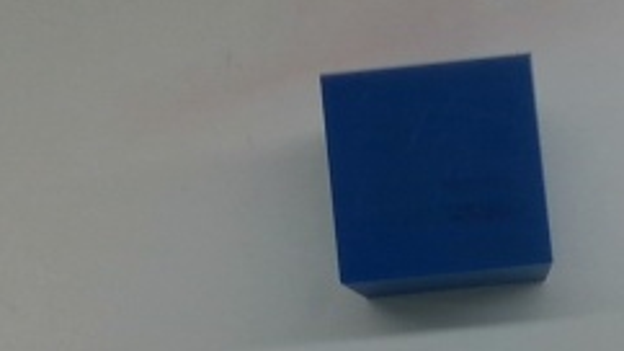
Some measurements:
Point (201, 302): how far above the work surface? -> around 0.0 cm
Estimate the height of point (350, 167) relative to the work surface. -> around 4.9 cm
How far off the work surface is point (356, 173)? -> around 4.9 cm
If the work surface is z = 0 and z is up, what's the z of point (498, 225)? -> around 4.8 cm
